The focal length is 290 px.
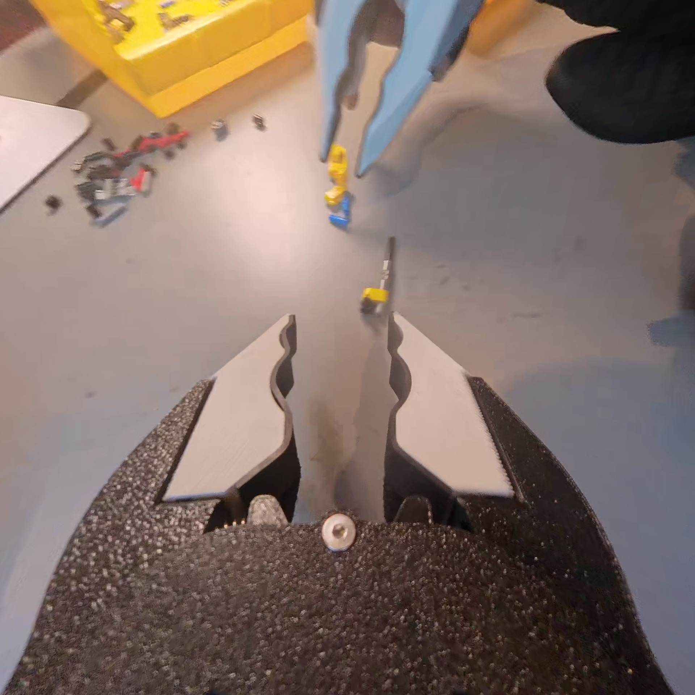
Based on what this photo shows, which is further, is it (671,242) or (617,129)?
(617,129)

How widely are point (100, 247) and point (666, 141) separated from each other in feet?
1.457

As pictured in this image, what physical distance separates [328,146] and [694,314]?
24.5 centimetres

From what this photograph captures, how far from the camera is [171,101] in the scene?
272 mm

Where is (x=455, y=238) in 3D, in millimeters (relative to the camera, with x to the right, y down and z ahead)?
(76, -76, 204)

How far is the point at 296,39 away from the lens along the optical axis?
0.310 m

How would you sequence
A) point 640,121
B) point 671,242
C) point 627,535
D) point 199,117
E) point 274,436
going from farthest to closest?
point 199,117
point 640,121
point 671,242
point 627,535
point 274,436

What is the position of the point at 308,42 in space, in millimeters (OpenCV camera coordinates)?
(-43, -336, 322)

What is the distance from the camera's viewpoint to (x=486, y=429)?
0.252 ft

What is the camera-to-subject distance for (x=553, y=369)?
164mm

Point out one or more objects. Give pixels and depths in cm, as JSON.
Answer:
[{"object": "yellow block", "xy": [374, 297], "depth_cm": 18.0}, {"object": "dark sleeve", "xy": [620, 75], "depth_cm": 23.1}]

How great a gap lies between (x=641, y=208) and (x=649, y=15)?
0.139 meters

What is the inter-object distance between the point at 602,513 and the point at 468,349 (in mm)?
97

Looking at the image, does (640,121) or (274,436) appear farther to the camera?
(640,121)

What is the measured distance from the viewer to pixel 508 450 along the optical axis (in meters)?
0.072

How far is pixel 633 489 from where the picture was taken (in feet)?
0.455

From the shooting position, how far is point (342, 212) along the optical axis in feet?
0.723

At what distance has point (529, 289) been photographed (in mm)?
185
